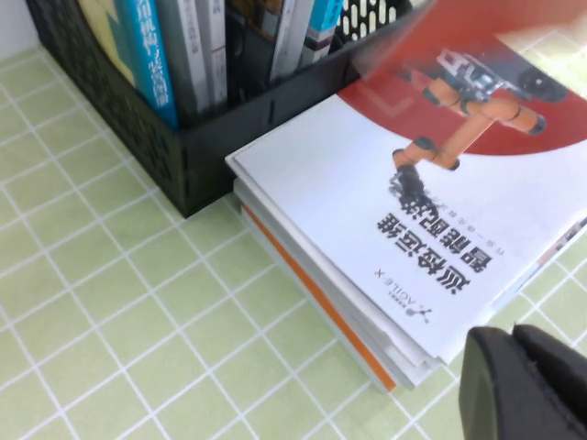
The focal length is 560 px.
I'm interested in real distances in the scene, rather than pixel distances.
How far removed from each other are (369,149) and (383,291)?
0.129 m

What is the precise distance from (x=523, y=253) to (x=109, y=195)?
1.139ft

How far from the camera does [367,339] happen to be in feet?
1.352

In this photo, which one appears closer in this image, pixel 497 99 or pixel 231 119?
pixel 231 119

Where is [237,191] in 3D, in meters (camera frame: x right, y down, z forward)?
(-0.050, -0.031, 0.482)

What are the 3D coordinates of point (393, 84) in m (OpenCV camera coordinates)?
(0.088, -0.128, 0.505)

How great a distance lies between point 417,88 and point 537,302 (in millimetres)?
214

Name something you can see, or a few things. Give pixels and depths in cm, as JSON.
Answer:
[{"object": "orange-edged book", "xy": [312, 293], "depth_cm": 45.2}]

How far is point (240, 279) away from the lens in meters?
0.467

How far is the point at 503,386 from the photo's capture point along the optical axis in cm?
8.9

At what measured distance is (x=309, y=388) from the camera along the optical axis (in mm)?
425

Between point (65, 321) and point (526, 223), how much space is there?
14.31 inches

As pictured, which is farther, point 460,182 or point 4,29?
point 4,29

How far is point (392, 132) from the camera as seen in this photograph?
1.554ft

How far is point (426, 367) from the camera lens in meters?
0.374

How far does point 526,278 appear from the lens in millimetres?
413

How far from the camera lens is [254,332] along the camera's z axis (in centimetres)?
44.4
